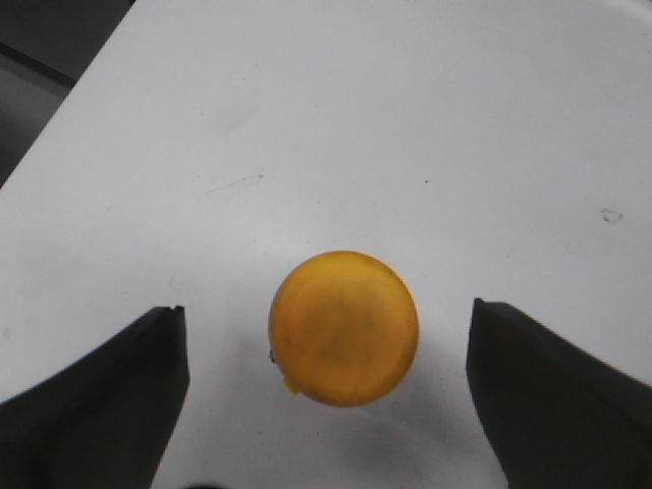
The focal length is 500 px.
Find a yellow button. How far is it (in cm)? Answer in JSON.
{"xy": [342, 315], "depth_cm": 12.7}
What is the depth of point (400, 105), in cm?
22.7
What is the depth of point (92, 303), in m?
0.196
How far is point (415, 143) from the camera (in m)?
0.223
